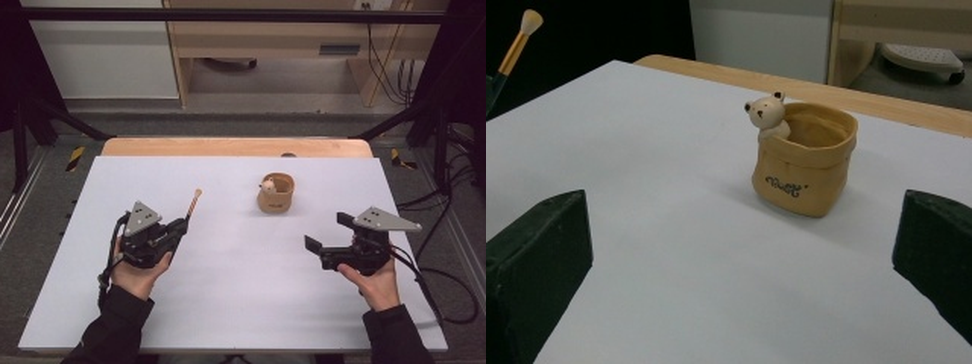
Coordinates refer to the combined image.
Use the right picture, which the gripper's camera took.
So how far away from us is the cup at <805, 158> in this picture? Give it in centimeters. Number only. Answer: 25.2
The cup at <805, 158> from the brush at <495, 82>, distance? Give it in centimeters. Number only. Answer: 24.3
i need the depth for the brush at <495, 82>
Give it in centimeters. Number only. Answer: 24.1
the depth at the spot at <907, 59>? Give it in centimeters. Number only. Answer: 166.7
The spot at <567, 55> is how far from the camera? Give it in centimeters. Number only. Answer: 123.9
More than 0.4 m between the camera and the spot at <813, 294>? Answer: nope
